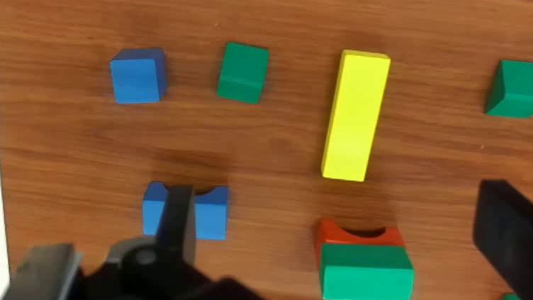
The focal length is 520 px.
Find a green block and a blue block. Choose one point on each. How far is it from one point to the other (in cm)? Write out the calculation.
Green block: pixel (519, 96), depth ≈ 33.4 cm
Blue block: pixel (137, 64), depth ≈ 33.0 cm
Gap across the image ≈ 24.5 cm
Depth gap = 33.4 − 33.0 = 0.4 cm
Total distance = √(gap across the image² + depth gap²) = √(24.5² + 0.4²) = 24.5 cm
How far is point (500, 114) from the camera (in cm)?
35.7
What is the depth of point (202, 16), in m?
0.347
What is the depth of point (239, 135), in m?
0.382
